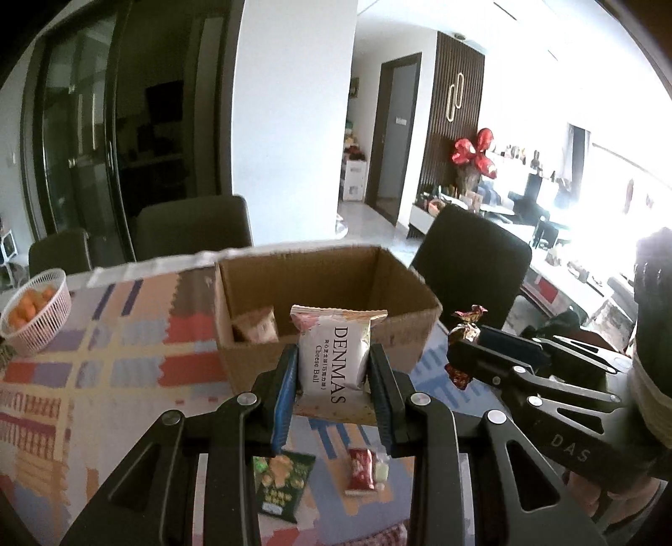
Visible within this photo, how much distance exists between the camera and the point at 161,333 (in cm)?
37.3

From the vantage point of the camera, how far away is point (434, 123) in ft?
6.454

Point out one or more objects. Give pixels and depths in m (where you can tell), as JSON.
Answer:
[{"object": "patterned tablecloth", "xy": [105, 377]}, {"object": "tabletop", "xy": [84, 377]}, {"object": "white snack bag", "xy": [336, 361], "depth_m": 0.104}]

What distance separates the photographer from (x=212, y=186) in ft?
4.236

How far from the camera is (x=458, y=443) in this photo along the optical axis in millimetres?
62

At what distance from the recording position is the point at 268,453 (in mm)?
63

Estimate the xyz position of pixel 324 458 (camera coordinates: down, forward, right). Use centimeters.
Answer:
(19.9, 25.0, -1.0)

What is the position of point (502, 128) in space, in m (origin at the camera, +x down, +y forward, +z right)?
(-1.812, 2.085, 1.961)

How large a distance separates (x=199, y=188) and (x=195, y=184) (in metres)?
0.045

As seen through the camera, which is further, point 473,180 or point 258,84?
point 473,180

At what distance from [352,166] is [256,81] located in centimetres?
254.6

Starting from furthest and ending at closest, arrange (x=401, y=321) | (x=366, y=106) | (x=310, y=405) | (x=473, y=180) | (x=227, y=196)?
(x=366, y=106)
(x=473, y=180)
(x=227, y=196)
(x=401, y=321)
(x=310, y=405)

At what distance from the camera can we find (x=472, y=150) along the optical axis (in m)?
2.047

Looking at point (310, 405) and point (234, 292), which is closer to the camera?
point (310, 405)

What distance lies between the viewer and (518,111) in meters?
1.978

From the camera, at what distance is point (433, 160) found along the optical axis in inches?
86.82

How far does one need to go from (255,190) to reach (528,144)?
337.9 centimetres

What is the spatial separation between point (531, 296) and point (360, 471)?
1.999 m
